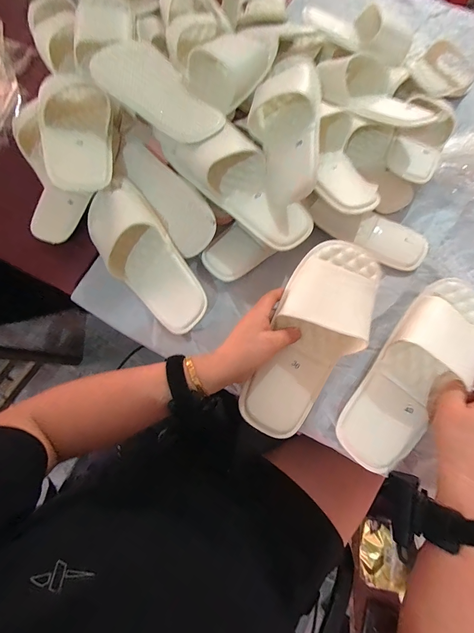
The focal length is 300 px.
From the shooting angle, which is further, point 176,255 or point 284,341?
point 176,255

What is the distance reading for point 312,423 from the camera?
419mm

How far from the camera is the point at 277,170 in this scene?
17.34 inches

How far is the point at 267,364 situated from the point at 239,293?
5.48 inches

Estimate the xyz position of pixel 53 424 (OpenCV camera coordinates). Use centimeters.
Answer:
(-19.3, 11.3, 31.7)

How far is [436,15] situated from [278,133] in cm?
57.7

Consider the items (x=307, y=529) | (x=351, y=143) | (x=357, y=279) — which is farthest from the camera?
(x=351, y=143)

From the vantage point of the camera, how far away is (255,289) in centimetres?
47.6

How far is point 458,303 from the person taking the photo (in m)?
0.406

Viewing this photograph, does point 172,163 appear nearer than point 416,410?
No

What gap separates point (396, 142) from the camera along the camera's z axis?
50.1cm

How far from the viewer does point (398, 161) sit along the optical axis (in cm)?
48.4

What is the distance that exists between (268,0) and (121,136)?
391 mm

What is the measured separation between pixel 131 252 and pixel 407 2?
84.7 centimetres

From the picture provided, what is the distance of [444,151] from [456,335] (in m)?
0.353

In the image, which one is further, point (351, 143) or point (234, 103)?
point (351, 143)

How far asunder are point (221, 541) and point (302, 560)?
116 millimetres

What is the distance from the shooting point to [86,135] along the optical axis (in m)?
0.466

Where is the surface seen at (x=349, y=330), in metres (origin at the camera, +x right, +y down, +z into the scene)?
(0.134, 0.016, 0.357)

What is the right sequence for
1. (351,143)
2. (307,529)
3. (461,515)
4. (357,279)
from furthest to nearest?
1. (351,143)
2. (307,529)
3. (357,279)
4. (461,515)

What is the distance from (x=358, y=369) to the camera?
440mm

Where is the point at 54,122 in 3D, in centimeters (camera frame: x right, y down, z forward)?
(-28.2, -30.0, 46.4)

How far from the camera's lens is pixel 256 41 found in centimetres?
45.3
